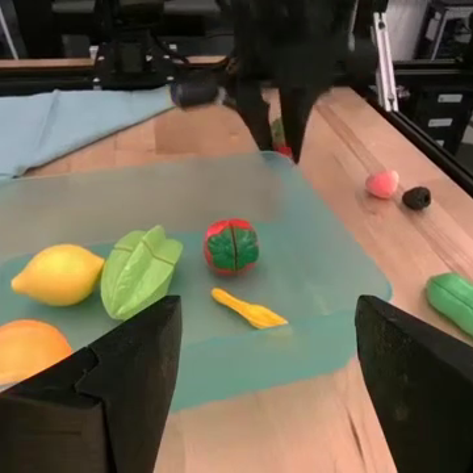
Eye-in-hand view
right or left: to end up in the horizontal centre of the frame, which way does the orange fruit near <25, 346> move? right
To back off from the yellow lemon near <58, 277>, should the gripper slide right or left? right
